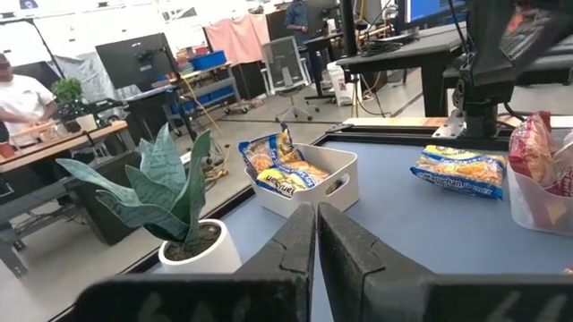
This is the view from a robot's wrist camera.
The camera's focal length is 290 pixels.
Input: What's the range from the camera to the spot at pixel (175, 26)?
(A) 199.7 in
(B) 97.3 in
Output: (A) 199.7 in
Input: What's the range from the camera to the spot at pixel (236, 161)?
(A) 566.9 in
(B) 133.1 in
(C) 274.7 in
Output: (B) 133.1 in
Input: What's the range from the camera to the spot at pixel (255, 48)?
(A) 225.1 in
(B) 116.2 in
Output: (A) 225.1 in
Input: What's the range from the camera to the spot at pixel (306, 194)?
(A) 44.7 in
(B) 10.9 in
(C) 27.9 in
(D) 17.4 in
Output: (D) 17.4 in
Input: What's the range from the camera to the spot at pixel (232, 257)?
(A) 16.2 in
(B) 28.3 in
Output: (A) 16.2 in
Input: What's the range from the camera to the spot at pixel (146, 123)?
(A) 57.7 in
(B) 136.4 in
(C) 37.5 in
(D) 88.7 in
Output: (B) 136.4 in
